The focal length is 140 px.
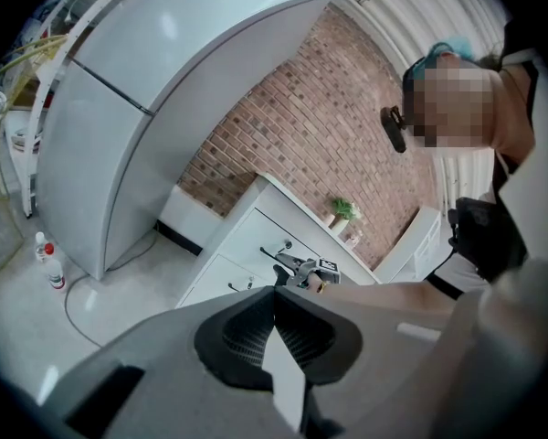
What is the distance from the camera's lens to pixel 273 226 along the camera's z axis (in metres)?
0.417

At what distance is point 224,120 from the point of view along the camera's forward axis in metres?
0.722

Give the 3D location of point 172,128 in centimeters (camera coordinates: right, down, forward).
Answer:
(-33.0, -29.5, 34.0)

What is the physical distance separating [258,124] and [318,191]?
2.080 ft

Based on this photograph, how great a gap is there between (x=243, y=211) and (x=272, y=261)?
19.7 centimetres

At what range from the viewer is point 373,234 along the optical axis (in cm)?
134.4

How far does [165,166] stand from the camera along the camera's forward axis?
484 millimetres

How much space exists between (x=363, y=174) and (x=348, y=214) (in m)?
0.408

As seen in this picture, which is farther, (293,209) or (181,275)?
(181,275)

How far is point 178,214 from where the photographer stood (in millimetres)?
835

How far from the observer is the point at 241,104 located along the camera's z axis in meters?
0.705

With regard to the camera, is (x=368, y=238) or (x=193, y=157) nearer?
(x=193, y=157)

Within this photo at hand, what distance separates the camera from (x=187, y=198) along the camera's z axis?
0.820 meters

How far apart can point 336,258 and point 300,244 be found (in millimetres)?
181

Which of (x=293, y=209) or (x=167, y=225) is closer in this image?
(x=293, y=209)

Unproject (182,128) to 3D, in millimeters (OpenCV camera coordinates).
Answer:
(-335, -332, 396)

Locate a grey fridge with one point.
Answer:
(100, 153)

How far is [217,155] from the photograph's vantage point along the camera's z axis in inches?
31.33
